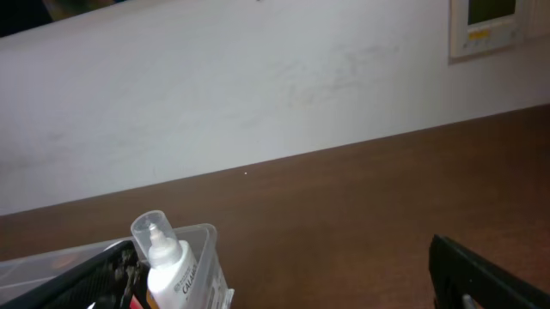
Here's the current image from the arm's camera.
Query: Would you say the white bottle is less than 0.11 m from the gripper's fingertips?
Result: No
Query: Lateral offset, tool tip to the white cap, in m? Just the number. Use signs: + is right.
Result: -0.105
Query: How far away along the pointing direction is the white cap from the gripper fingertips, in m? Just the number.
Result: 0.119
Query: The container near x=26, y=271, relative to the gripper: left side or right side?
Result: left
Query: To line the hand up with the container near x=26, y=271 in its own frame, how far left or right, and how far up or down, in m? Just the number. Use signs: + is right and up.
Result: [-0.301, -0.200]
